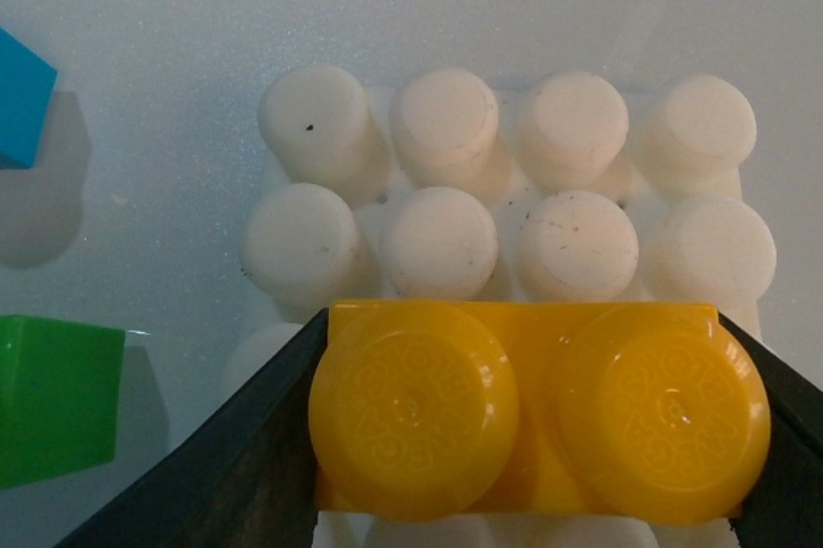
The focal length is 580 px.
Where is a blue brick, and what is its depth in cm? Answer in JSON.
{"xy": [22, 99], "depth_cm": 15.2}
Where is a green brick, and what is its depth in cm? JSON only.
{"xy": [54, 395], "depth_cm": 11.4}
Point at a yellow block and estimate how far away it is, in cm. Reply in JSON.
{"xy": [538, 411], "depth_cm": 8.0}
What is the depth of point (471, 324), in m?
0.07
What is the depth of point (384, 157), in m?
0.14
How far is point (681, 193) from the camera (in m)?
0.14
